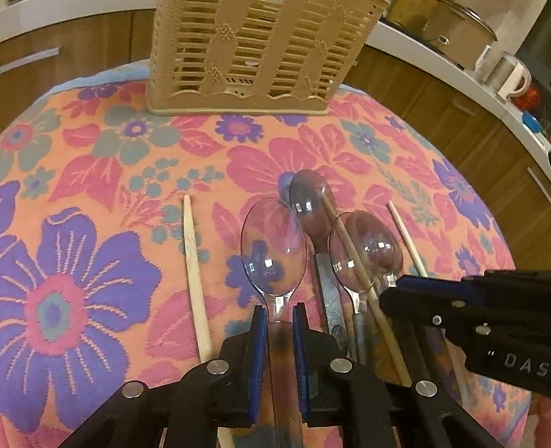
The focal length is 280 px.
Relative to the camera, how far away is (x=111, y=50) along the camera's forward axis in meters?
0.275

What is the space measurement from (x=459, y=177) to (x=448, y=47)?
0.775 meters

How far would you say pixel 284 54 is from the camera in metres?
0.197

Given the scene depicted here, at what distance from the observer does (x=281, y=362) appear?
12.1 centimetres

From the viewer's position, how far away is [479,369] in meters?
0.072

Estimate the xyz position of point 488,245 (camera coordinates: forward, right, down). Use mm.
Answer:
(252, 250, 19)

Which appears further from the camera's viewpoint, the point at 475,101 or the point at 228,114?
the point at 475,101

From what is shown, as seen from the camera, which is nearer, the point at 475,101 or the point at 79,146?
the point at 79,146

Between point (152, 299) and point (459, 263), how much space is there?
24.8 centimetres

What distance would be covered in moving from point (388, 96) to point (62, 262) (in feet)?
2.058

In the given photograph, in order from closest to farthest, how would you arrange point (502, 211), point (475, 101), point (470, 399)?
point (470, 399), point (475, 101), point (502, 211)

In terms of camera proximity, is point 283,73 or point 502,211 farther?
point 502,211

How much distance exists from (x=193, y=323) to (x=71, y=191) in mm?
115

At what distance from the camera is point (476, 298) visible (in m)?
0.114

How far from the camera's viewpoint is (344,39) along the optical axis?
0.657ft

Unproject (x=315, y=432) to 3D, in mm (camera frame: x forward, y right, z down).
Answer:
(105, 19, 101)

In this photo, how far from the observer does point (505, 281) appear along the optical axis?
11.8cm

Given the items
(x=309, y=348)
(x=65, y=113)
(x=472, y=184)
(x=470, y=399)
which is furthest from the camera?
(x=472, y=184)

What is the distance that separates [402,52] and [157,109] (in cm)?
46.0

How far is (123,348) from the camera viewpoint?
0.103 meters

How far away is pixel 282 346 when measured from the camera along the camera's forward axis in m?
0.126

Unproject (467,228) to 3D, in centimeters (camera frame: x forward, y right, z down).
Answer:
(25.0, 21.0, 0.1)

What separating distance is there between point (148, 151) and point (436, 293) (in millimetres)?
202
